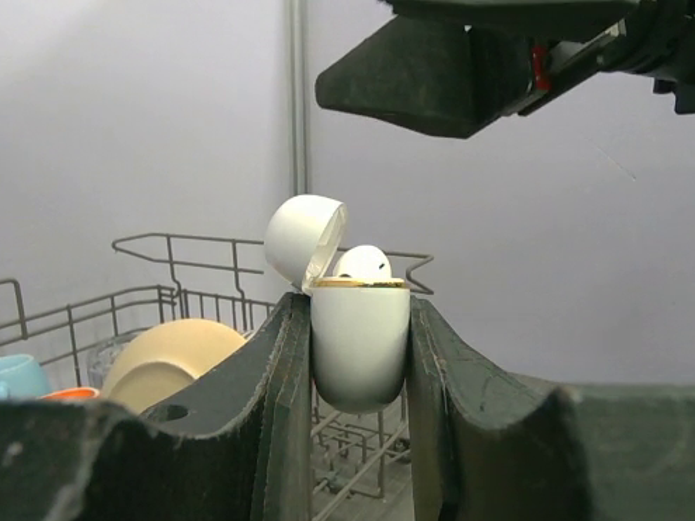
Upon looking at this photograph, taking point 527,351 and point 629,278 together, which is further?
point 527,351

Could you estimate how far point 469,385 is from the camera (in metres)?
0.09

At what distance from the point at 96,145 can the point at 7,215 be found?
5.60 inches

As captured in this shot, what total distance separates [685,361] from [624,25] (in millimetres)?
693

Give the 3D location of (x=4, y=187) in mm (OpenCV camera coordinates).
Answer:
(-393, -84, 644)

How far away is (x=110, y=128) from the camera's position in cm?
74.4

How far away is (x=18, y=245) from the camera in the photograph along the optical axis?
0.66 meters

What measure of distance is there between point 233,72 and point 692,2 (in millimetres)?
788

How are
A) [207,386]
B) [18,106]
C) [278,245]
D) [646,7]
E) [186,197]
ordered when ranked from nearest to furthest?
[207,386]
[278,245]
[646,7]
[18,106]
[186,197]

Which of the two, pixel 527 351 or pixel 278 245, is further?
pixel 527 351

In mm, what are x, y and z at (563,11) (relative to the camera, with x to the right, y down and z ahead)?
(68, -78, 166)

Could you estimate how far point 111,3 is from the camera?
0.72 m

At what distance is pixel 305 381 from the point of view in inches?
4.44

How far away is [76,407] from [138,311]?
815 millimetres

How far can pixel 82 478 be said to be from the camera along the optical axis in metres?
0.03

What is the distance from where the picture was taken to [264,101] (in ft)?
3.22

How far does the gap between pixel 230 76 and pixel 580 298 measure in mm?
659

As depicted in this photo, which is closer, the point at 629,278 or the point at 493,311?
the point at 629,278

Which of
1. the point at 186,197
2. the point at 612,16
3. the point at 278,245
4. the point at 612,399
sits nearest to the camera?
the point at 612,399

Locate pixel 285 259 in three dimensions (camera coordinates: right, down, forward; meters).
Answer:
(-0.015, 0.000, 0.134)

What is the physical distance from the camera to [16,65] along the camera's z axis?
63.9 cm

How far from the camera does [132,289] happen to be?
0.78 metres

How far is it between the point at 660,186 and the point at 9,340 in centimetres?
84.8
